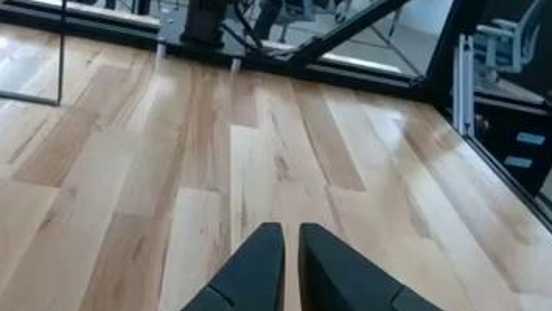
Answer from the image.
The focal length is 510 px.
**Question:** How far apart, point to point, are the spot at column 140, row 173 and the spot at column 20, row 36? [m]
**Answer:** approximately 0.356 metres

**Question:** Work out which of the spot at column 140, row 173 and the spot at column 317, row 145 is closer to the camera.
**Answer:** the spot at column 140, row 173

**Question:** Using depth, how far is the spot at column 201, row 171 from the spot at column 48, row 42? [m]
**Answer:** approximately 0.349 metres

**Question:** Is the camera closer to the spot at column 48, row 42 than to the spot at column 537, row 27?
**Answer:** yes

